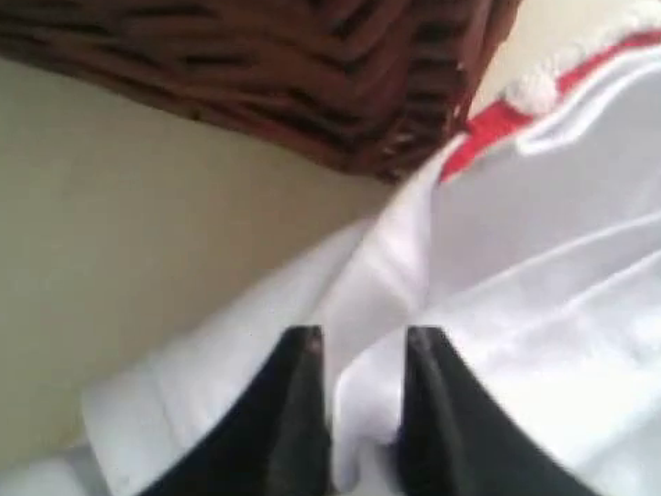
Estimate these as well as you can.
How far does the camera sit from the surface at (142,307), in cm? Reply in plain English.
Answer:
From the viewpoint of this photo, the surface at (142,307) is 19.7 centimetres away.
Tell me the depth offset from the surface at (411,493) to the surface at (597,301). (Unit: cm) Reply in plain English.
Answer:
Along the optical axis, the surface at (597,301) lies beyond the surface at (411,493) by 4.6 centimetres.
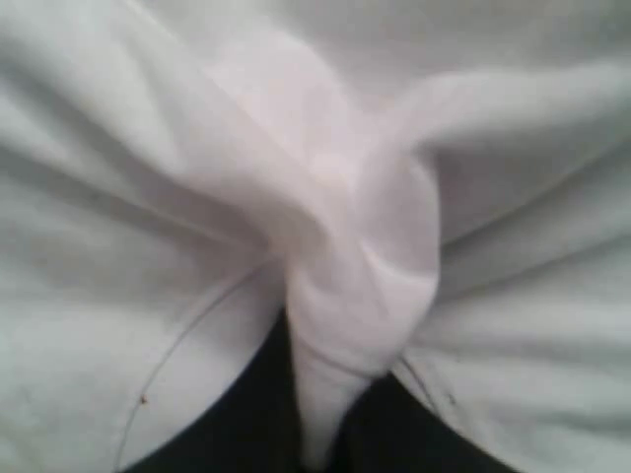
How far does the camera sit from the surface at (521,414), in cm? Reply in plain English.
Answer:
From the viewpoint of this photo, the surface at (521,414) is 12.0 centimetres away.
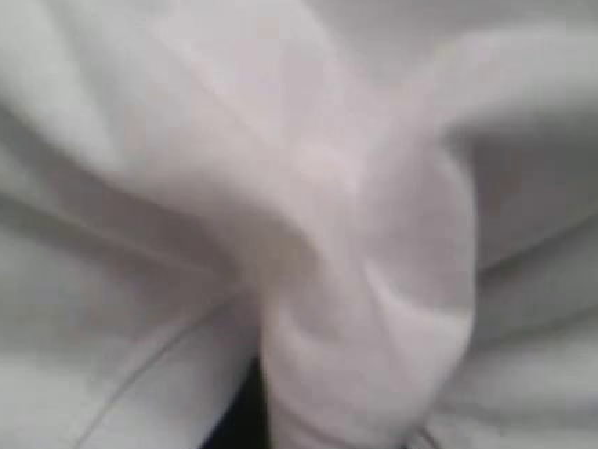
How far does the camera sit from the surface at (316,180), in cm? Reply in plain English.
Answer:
From the viewpoint of this photo, the surface at (316,180) is 10.5 centimetres away.
